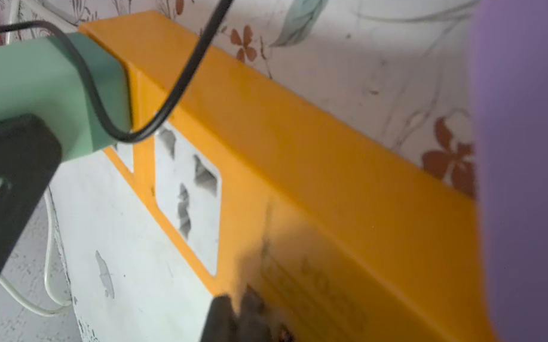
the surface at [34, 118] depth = 10 centimetres.
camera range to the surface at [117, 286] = 28 centimetres.
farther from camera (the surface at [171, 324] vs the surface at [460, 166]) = The surface at [171, 324].
